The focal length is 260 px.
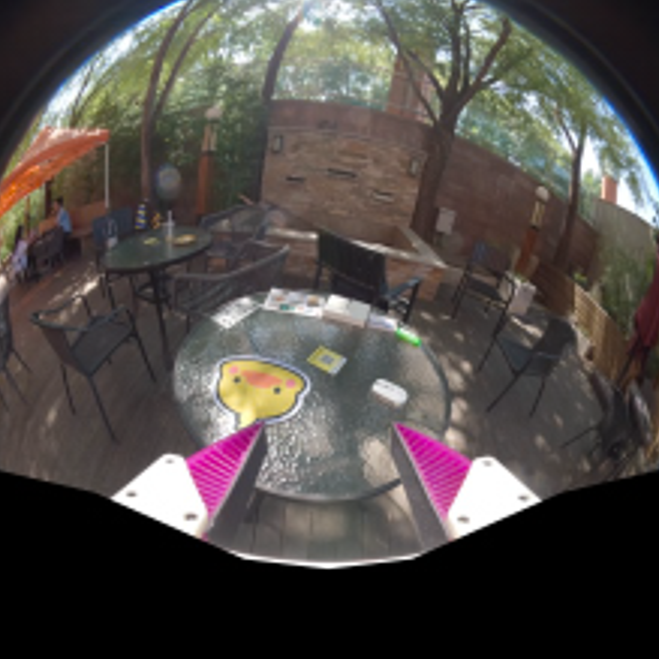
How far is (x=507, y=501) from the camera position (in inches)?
2.41

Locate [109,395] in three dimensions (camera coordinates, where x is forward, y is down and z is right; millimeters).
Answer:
(1162, 415, -1379)

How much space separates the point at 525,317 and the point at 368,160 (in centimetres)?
345.5

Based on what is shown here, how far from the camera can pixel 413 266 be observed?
106.39 inches

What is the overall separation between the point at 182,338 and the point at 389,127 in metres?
4.28

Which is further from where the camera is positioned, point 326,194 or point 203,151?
point 326,194

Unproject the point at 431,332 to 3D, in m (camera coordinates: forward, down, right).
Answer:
(2.362, 0.027, 0.966)

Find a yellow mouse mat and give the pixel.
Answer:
(257,386)

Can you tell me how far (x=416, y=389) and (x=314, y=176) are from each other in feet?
13.56

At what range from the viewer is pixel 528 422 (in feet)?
5.04

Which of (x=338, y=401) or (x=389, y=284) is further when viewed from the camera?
(x=389, y=284)

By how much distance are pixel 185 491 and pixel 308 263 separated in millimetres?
2792

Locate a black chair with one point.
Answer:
(353, 272)

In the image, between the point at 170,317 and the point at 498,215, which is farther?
the point at 498,215

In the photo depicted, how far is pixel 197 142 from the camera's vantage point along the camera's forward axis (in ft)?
9.52

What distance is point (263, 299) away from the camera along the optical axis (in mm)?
946

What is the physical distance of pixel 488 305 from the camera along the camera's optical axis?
2.97m

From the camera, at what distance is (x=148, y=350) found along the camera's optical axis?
1.56 metres

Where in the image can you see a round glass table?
(308,416)

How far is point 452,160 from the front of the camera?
356.2 centimetres

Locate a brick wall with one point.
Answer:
[383, 160]
